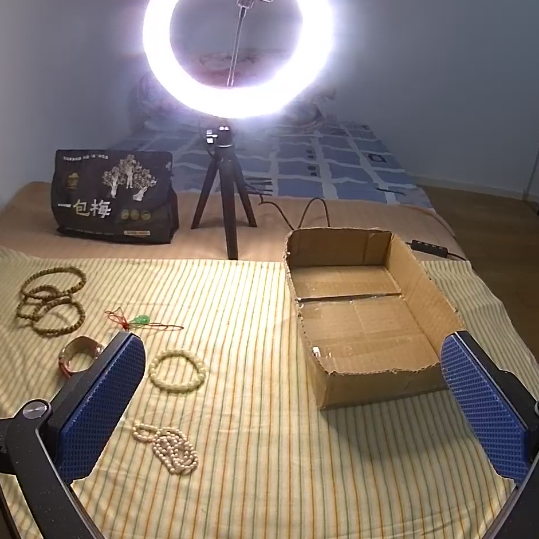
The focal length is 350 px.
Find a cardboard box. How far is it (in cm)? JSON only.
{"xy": [374, 319], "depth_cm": 43.8}
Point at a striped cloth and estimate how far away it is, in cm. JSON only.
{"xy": [378, 498], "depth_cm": 23.6}
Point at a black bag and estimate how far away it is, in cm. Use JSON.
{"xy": [110, 195], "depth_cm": 53.8}
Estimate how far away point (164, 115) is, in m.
1.242
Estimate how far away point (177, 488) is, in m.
0.231
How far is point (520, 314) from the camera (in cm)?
95.4
